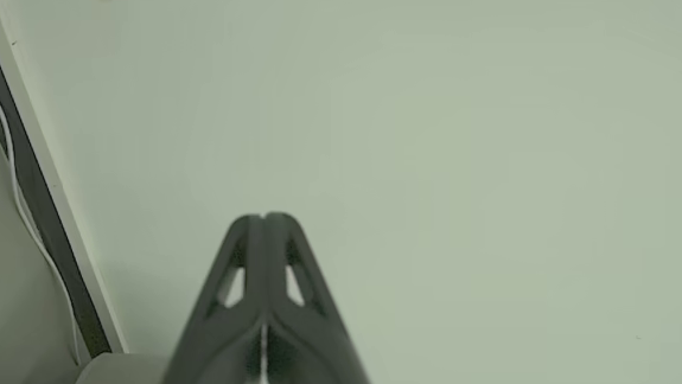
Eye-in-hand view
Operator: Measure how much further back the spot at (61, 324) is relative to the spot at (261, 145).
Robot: How much farther the spot at (61, 324) is than the spot at (261, 145) from the camera: 12.0 cm.
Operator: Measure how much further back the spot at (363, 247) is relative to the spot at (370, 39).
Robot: How much farther the spot at (363, 247) is than the spot at (370, 39) from the camera: 16.8 cm.
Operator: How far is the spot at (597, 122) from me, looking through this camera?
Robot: Along the camera's viewing axis, the spot at (597, 122) is 65.5 cm out.
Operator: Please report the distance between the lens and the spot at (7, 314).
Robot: From where the picture was taken, the spot at (7, 314) is about 67.3 cm away.
